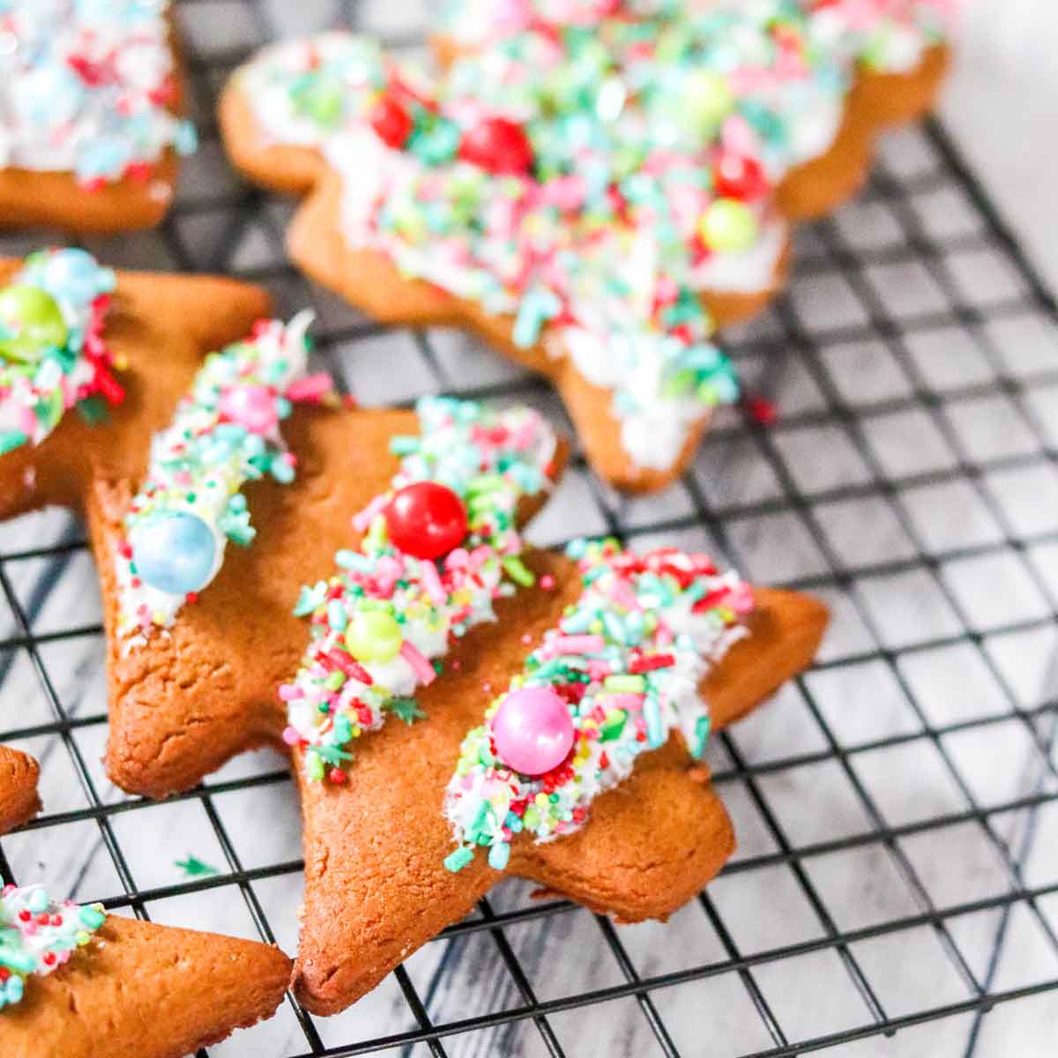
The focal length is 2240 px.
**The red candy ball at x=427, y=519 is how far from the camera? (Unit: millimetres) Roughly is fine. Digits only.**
222

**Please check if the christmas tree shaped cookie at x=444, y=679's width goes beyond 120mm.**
No

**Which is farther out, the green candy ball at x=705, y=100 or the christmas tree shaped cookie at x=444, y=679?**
green candy ball

